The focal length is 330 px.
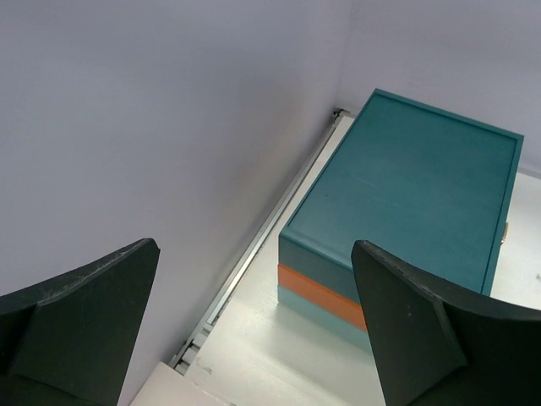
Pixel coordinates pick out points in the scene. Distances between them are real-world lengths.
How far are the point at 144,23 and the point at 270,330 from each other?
1.550 feet

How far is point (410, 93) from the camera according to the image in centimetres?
76.3

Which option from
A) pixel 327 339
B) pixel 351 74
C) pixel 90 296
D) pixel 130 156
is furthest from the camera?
pixel 351 74

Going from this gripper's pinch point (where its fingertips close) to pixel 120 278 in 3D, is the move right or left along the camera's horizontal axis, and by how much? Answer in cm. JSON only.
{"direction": "left", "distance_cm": 4.5}

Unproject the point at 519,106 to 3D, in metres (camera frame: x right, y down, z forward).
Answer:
(0.517, -0.209, 0.670)

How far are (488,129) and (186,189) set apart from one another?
44.2 centimetres

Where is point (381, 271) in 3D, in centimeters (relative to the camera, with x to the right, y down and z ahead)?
(3.9, 2.2, 11.3)

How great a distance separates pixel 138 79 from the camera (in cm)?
25.9

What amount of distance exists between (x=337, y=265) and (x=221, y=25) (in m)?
0.280

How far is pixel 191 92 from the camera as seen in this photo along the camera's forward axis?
0.327 metres

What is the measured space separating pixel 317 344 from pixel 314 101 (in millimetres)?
472

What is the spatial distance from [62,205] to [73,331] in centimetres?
19.1

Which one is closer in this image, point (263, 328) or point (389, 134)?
point (389, 134)

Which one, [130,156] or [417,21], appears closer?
[130,156]

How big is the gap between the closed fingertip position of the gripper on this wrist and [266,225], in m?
0.532

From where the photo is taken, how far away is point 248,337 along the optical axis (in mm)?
548

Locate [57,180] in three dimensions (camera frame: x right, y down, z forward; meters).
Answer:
(-0.149, -0.020, 0.231)

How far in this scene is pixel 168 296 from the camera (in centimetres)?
45.6

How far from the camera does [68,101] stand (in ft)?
0.705

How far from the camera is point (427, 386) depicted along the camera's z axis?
8.1 cm

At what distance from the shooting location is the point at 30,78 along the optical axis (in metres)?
0.189

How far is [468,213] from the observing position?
40.2cm

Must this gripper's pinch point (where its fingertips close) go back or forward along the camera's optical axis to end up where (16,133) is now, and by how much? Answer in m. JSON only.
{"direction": "forward", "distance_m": 0.045}

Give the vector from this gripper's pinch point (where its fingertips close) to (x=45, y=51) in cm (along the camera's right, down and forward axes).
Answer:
(-12.4, -10.8, 4.0)

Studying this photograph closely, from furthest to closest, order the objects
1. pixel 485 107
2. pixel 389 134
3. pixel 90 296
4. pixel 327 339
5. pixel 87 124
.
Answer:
pixel 485 107 > pixel 327 339 > pixel 389 134 > pixel 87 124 > pixel 90 296

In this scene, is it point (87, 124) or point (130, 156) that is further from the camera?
point (130, 156)

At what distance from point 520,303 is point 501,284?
0.038 m
